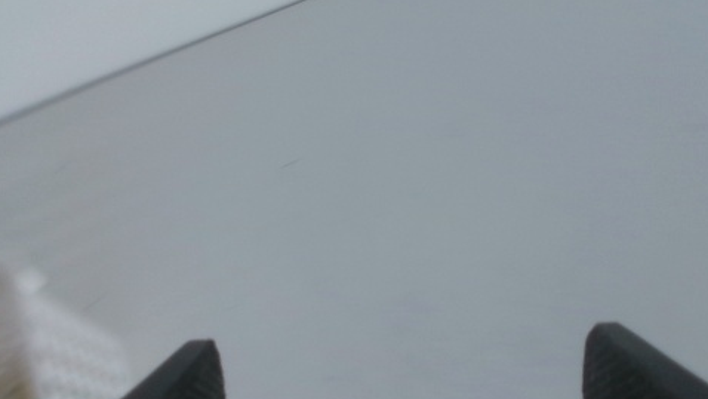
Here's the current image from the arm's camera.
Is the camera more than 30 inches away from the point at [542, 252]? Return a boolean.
false
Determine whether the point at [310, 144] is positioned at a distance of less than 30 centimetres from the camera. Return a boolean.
false
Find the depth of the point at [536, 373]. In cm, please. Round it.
39 centimetres
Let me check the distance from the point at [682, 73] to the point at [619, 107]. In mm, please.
51 millimetres
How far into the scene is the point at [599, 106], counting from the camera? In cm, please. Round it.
45 centimetres
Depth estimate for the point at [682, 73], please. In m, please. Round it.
0.45 metres
